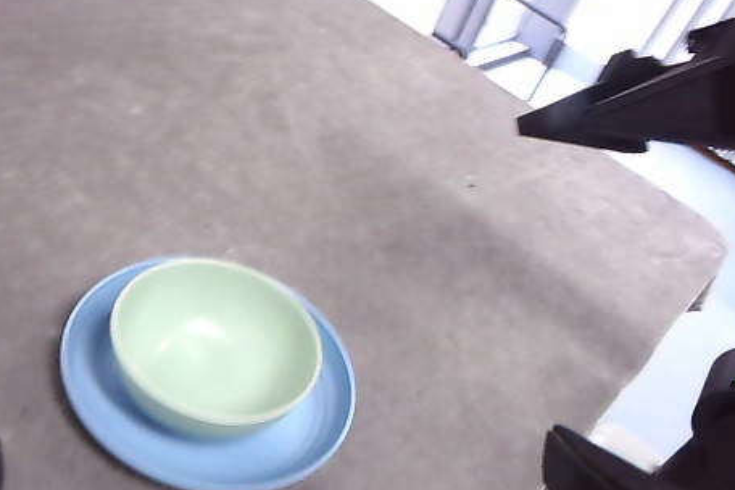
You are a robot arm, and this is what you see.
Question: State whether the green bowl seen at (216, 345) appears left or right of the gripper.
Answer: left

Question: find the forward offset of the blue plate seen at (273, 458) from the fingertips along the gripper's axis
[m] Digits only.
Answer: 0.294

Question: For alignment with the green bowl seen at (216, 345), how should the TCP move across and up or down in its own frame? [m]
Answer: left by 0.044, then down by 0.159

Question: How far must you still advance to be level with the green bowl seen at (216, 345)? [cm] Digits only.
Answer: 36.5

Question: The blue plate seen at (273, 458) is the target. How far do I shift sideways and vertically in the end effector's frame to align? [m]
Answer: left by 0.003, then down by 0.204

